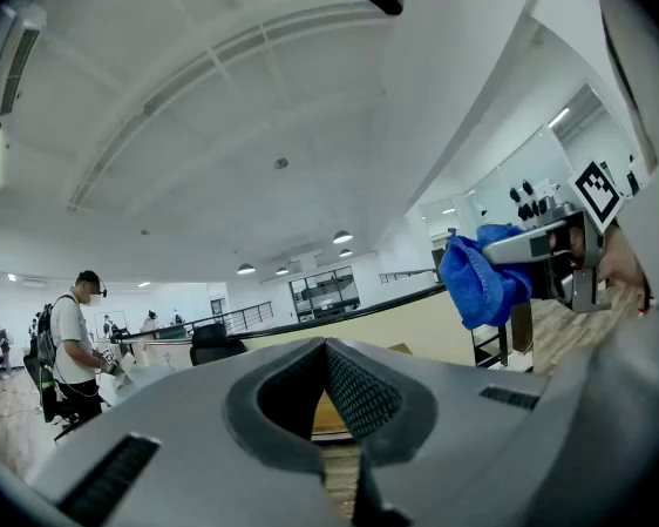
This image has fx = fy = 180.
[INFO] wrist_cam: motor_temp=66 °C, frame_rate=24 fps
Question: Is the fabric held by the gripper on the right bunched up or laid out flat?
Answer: Bunched up

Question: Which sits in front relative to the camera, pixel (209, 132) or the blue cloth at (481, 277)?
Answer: blue cloth at (481, 277)

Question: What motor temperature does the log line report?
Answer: 66 °C

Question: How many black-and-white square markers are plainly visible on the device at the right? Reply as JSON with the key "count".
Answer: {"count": 1}

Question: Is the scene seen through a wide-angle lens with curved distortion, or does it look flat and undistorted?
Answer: Wide-angle with curved distortion

